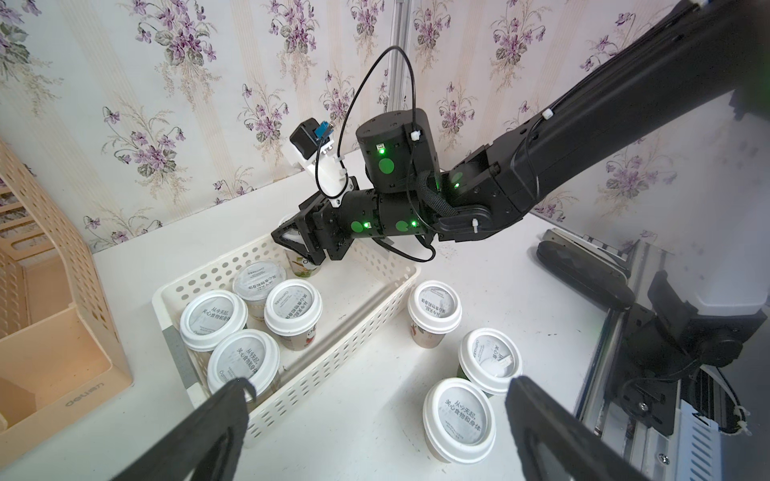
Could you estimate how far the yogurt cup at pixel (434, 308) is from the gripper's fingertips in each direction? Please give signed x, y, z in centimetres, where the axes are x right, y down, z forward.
(7.5, 4.1, 27.6)
